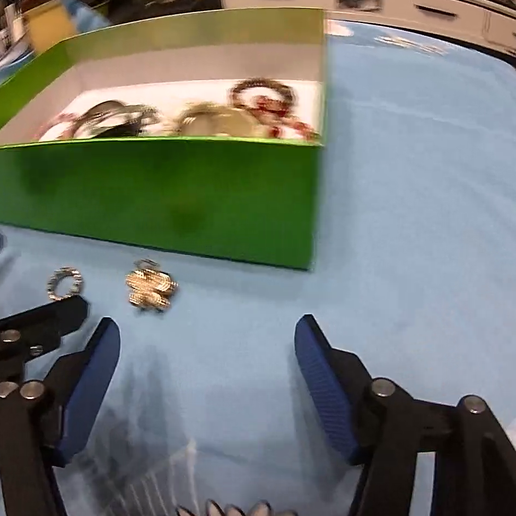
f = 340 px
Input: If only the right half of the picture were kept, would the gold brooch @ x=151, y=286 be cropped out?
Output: yes
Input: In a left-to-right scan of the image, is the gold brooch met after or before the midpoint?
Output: before
